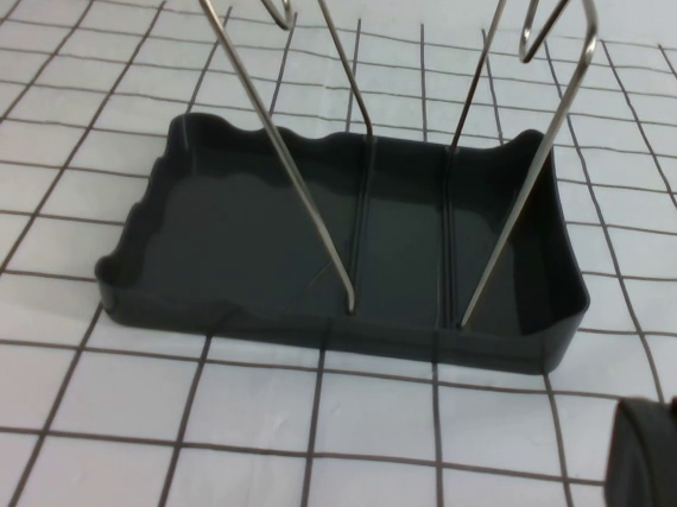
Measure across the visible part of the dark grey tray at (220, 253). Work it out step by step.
Real size ≈ 21.7 cm
Edge pixels: (136, 204), (572, 257)
Apparent size = √((572 − 136)² + (257 − 204)²) = 439 px
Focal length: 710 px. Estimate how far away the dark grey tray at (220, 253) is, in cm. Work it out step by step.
Distance = focal length × real size ÷ apparent size = 710 × 21.7 ÷ 439 = 35.1 cm
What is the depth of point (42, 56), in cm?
47.9
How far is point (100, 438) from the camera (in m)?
0.268
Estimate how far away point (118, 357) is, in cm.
29.7
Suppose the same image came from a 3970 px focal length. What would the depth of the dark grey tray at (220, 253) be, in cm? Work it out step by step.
Distance = focal length × real size ÷ apparent size = 3970 × 21.7 ÷ 439 = 196.2 cm
